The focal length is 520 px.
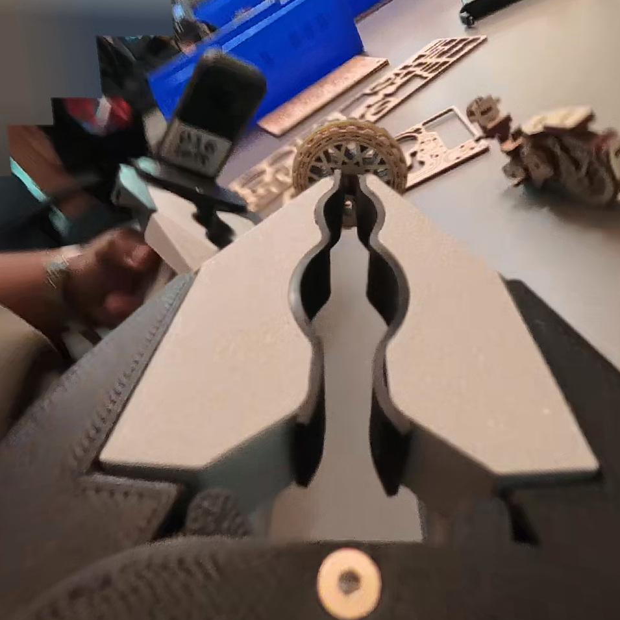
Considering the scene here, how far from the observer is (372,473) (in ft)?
0.731

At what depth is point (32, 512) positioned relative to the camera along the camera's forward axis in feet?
0.220

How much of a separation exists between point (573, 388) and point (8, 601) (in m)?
0.071

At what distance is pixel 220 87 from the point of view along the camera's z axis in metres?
0.311

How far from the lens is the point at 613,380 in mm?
75

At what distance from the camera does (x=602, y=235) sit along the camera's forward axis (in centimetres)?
23.8

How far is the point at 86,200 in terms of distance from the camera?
4.508ft

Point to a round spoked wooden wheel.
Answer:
(348, 163)

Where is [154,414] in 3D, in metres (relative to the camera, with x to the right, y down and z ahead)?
(-0.020, 0.013, 0.076)

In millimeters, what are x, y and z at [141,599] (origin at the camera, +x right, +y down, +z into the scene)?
(-15, 26, 56)

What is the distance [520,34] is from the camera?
1.497 feet

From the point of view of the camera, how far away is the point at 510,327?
0.084 m

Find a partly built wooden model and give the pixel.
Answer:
[565,163]
